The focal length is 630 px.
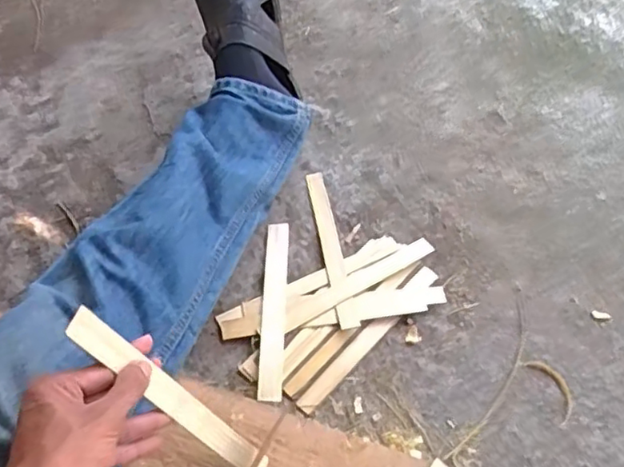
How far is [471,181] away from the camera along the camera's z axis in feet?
2.72

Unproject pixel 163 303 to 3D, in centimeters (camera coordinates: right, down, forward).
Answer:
(-14.0, 6.6, 59.8)

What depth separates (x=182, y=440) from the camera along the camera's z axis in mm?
575

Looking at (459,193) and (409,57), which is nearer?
(459,193)

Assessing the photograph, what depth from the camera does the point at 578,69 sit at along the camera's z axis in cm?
95.1

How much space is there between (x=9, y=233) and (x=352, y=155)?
0.43 meters

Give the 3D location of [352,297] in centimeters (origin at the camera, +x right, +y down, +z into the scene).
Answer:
(4.5, 7.2, 71.4)

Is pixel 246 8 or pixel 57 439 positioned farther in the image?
pixel 246 8

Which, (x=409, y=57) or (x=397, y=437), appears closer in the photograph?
(x=397, y=437)

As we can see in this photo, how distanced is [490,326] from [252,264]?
0.28 metres

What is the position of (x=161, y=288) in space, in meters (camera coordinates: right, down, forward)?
(-0.143, 0.052, 0.603)

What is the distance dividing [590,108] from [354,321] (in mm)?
493

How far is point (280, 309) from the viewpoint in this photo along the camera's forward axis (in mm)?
705

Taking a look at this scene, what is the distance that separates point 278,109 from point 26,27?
0.44 meters

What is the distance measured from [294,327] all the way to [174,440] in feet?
0.59

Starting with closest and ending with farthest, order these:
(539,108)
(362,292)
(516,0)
(362,292) < (539,108) < (516,0)

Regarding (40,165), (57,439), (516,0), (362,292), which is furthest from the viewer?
(516,0)

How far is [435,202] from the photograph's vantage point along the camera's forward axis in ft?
2.65

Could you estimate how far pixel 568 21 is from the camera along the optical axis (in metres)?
1.01

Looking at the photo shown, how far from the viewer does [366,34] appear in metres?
0.96

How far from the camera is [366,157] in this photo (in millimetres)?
839

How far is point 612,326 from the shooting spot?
2.371 feet

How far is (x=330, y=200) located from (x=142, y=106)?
0.29 metres
